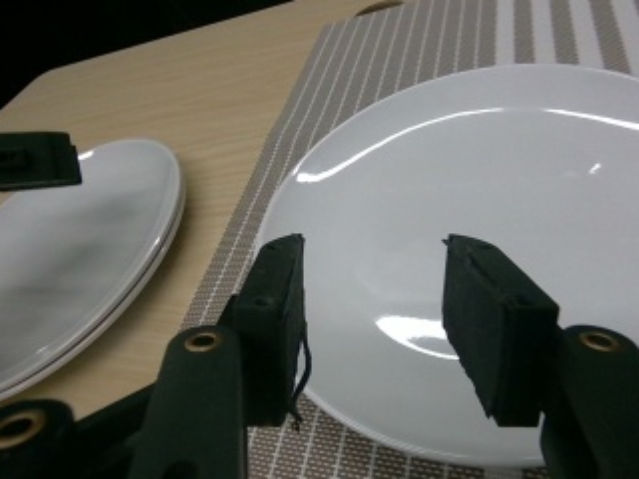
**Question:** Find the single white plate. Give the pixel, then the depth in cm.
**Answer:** 534,180, 20 cm

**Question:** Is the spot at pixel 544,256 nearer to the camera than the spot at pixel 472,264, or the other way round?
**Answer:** Going with the spot at pixel 472,264.

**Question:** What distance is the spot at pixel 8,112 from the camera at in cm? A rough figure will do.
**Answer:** The camera is 59 cm from the spot at pixel 8,112.

